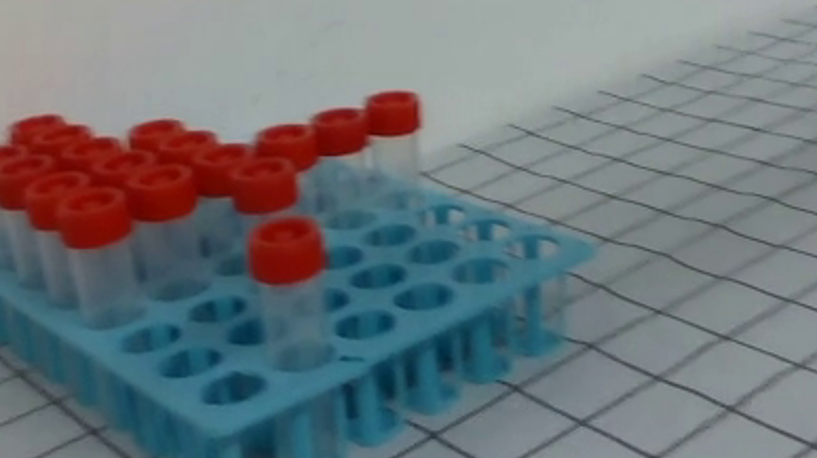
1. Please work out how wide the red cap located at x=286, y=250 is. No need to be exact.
approx. 1 inch
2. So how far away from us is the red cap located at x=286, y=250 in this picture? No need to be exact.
approx. 19 inches
